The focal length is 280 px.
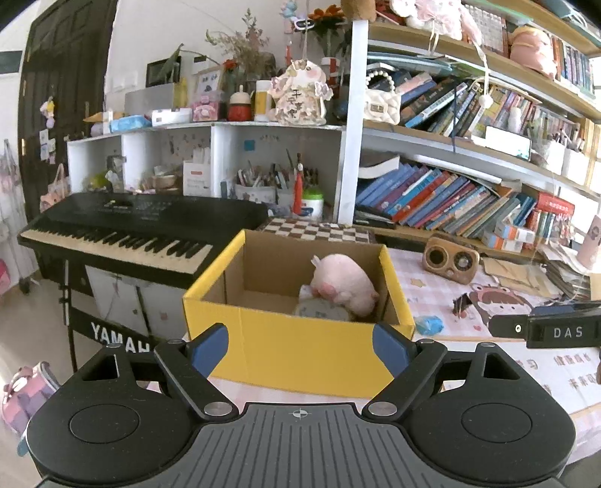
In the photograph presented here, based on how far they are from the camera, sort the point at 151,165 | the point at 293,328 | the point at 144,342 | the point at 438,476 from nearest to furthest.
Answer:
the point at 438,476 → the point at 293,328 → the point at 144,342 → the point at 151,165

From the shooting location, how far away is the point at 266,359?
0.948ft

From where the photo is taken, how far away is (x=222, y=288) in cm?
37.9

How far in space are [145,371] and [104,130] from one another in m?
1.17

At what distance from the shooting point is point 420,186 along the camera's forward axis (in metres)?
0.75

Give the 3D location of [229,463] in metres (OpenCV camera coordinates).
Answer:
(-0.014, 0.039, 0.042)

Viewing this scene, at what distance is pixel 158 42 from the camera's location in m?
0.83

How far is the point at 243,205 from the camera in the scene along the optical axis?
2.544ft

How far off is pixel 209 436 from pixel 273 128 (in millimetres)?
1049

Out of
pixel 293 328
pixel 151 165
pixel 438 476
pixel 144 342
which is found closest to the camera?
pixel 438 476

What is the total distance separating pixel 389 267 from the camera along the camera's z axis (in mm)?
384

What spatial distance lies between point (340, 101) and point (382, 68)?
15.5cm

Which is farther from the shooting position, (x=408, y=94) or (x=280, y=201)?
(x=280, y=201)

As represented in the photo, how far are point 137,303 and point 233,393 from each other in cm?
101.3

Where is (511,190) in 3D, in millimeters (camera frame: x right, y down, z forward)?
(667, -217, 690)

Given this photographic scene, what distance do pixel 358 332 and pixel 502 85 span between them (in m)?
0.85

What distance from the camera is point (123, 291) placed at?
41.85 inches

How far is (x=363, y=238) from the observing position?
666mm

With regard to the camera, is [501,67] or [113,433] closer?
[113,433]

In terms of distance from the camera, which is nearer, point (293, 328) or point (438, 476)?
point (438, 476)

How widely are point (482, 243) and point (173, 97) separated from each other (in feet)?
4.02

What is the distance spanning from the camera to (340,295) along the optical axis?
39.2 centimetres

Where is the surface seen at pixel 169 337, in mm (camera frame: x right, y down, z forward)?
(-613, 363, 1164)
